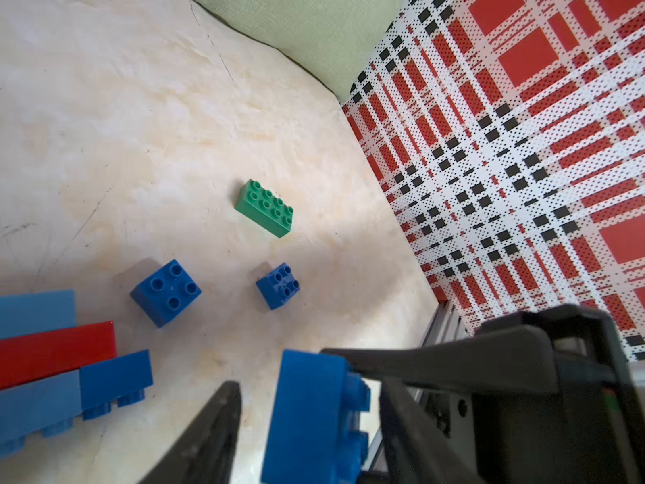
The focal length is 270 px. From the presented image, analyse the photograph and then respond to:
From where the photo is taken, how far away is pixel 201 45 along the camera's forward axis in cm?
35.0

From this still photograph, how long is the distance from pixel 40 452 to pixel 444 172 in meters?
0.716

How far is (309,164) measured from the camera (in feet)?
1.434

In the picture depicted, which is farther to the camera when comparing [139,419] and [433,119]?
[433,119]

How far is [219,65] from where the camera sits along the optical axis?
360 mm

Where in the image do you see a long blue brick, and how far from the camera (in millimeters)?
(311,418), 76 millimeters

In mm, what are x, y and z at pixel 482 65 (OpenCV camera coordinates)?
(327, -340, 575)

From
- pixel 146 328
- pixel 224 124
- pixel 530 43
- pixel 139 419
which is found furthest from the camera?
pixel 530 43

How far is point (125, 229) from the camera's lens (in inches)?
7.78

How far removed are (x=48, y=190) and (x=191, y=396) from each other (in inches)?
6.37

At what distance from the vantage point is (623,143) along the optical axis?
50.1 centimetres

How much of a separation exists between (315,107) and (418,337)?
0.448m

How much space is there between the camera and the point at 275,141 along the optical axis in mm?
391

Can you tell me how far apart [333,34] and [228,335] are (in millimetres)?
512

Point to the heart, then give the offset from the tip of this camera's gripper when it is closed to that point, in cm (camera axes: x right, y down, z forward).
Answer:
(14,368), offset (-13.1, 0.2, 1.7)

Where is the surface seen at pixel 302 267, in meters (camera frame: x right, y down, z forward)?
(-0.025, 0.029, 0.328)

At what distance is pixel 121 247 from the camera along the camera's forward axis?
0.191 meters

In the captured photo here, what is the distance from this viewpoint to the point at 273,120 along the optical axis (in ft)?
1.340

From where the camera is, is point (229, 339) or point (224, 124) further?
point (224, 124)
